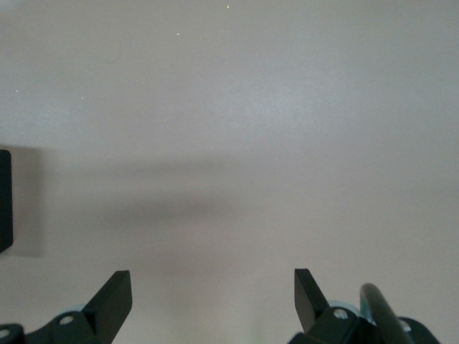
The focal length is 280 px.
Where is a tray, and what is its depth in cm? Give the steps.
Pixel: (4, 201)
Edge pixels: (6, 150), (6, 249)
Size in the image = 249 - 150 = 99 px
Physical size ≈ 22.6 cm
Depth = focal length × physical size / size in the image = 280 × 22.6 / 99 = 63.9 cm
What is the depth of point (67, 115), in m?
0.59
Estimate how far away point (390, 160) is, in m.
0.60
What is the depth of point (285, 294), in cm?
65.1
